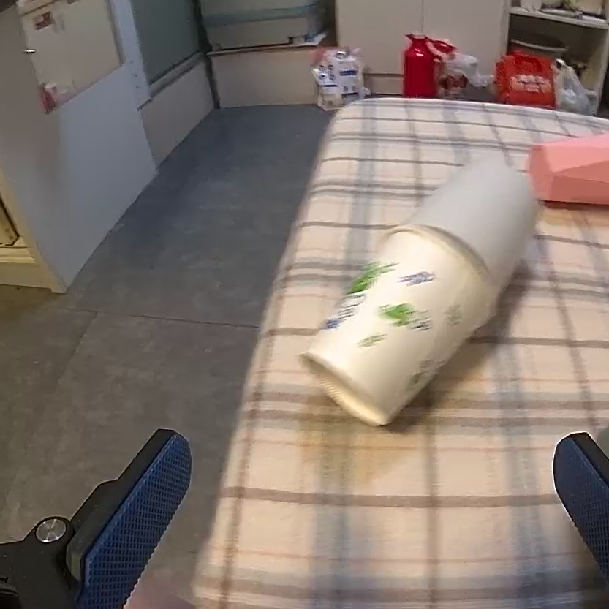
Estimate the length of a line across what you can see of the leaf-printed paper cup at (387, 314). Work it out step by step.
Physical size ≈ 5.7 cm
Edge pixels: (353, 282), (440, 365)
Size in the image = √((440 − 353)² + (365 − 282)²) = 120 px
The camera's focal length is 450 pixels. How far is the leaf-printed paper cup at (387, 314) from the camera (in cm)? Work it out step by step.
Depth = focal length × physical size ÷ size in the image = 450 × 5.7 ÷ 120 = 21.4 cm
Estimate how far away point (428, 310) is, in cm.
20.5
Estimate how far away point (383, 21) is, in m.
1.59
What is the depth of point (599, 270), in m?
0.31
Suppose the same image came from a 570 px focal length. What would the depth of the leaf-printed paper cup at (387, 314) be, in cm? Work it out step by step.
Depth = focal length × physical size ÷ size in the image = 570 × 5.7 ÷ 120 = 27.1 cm
